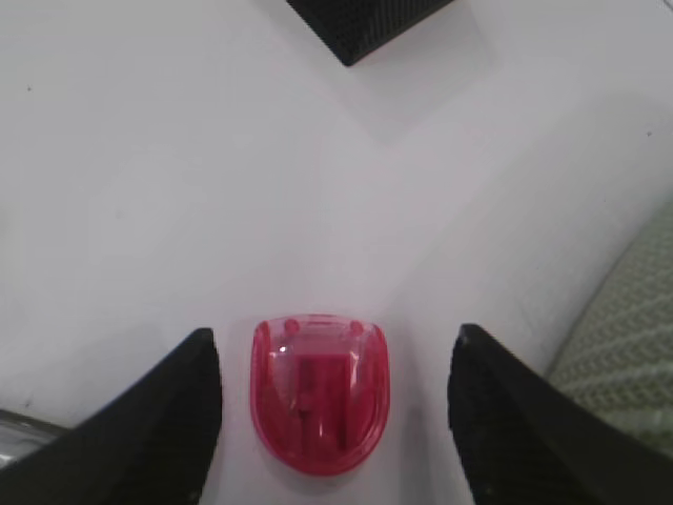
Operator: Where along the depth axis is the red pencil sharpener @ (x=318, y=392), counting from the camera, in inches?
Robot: 5.3 in
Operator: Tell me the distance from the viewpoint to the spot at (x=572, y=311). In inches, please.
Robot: 7.2 in
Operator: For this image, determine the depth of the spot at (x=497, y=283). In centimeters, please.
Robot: 17.9 cm
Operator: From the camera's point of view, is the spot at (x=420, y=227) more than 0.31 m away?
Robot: no
